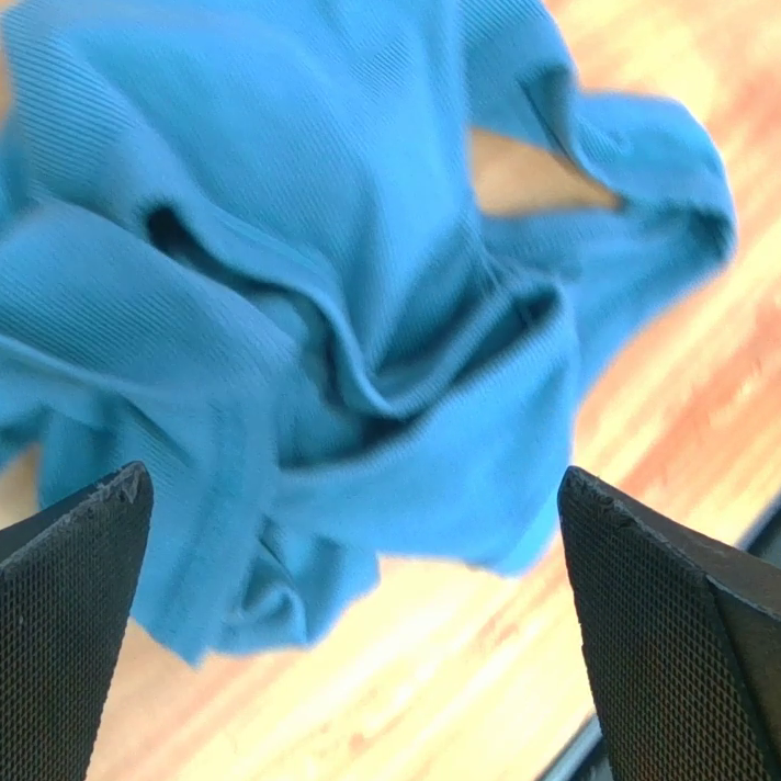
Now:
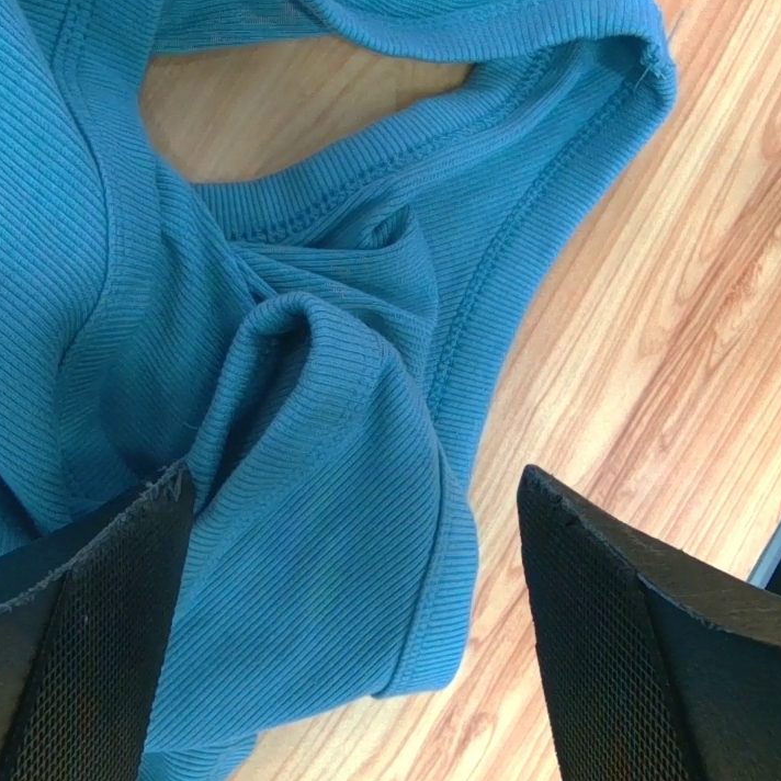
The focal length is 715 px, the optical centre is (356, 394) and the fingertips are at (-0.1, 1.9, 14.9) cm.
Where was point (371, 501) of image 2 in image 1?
[532, 427]
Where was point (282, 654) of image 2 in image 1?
[450, 500]
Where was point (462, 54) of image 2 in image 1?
[626, 189]
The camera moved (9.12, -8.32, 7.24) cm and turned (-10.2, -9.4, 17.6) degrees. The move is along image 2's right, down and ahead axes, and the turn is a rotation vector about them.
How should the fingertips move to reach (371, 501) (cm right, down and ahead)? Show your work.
In image 1: (532, 427)
Lens distortion: small
Without the rotation = (532, 427) rotated by (10.2, 9.4, -17.6) degrees = (647, 221)
Parallax in y = 221 − 501 = -280 px
Pixels from centre = 221 − 394 = -173 px
Depth = (focal length × move down − pixels from centre × move ahead) ÷ parallax = (715 × (-8.32) − (-173) × 7.24) ÷ (-280) = (-5948.8 − (-1252.52)) ÷ (-280) = -4696.28 ÷ (-280) = 16.8 cm
Right of the camera = (x − centre x) × depth ÷ focal length = (371 − 356) × 16.8 ÷ 715 = 0.4 cm
Down from the camera = (y − centre y) × depth ÷ focal length = (501 − 394) × 16.8 ÷ 715 = 2.5 cm
From the fingertips = (right, down, depth) − fingertips = (0.4, 2.5, 16.8) − (-0.1, 1.9, 14.9) = (0.5, 0.6, 1.9) cm
Would closing now pinch that exact spot? no
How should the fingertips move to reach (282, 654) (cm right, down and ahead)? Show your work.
In image 1: (450, 500)
Lens distortion: small
Without the rotation = (450, 500) rotated by (10.2, 9.4, -17.6) degrees = (580, 323)
Parallax in y = 323 − 654 = -331 px
Pixels from centre = 323 − 394 = -71 px
Depth = (focal length × move down − pixels from centre × move ahead) ÷ parallax = (715 × (-8.32) − (-71) × 7.24) ÷ (-331) = (-5948.8 − (-514.04)) ÷ (-331) = -5434.76 ÷ (-331) = 16.4 cm
Right of the camera = (x − centre x) × depth ÷ focal length = (282 − 356) × 16.4 ÷ 715 = -1.7 cm
Down from the camera = (y − centre y) × depth ÷ focal length = (654 − 394) × 16.4 ÷ 715 = 6.0 cm
From the fingertips = (right, down, depth) − fingertips = (-1.7, 6.0, 16.4) − (-0.1, 1.9, 14.9) = (-1.6, 4.1, 1.5) cm
Would closing now pinch that exact spot? no
